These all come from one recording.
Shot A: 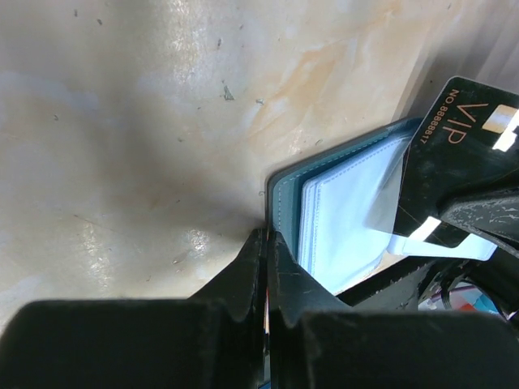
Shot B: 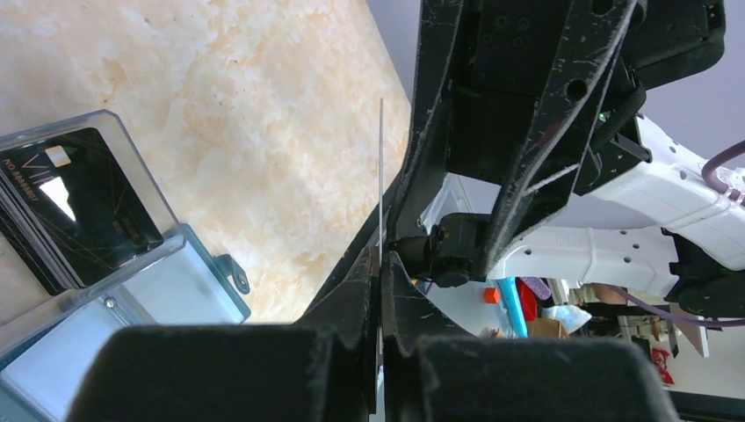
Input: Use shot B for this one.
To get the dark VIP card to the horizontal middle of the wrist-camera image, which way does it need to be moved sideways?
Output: Right.
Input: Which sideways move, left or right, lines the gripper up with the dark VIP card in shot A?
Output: Right.
